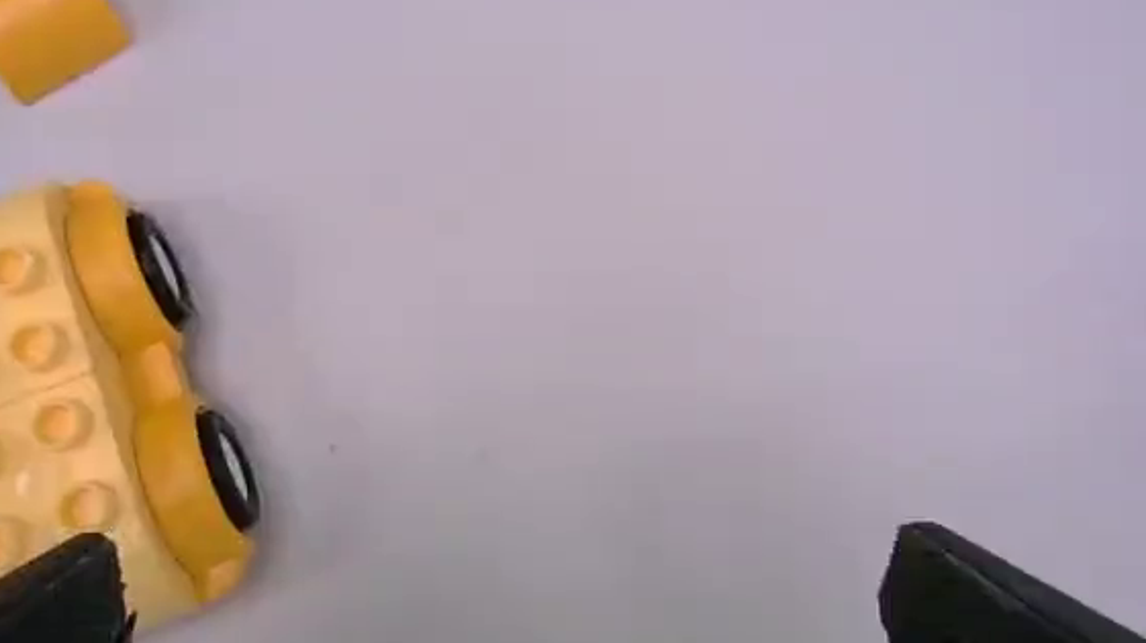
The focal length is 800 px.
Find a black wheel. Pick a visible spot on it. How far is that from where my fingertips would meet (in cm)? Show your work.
Where the fingertips would meet: pixel (508, 574), depth ≈ 9.5 cm
Black wheel: pixel (221, 450), depth ≈ 16.4 cm
Ahead = object depth - fingertip depth = 16.4 - 9.5 = 6.9 cm
Right of the fingertips ≈ -5.8 cm
Down from the fingertips ≈ 0.0 cm
Straight-line distance = √(ahead² + right² + down²) = √(6.9² + (-5.8)² + 0.0²) = 9.0 cm
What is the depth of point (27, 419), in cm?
14.7
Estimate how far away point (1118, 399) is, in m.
0.213
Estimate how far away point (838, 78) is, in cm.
22.9
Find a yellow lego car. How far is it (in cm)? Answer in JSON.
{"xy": [17, 323], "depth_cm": 15.0}
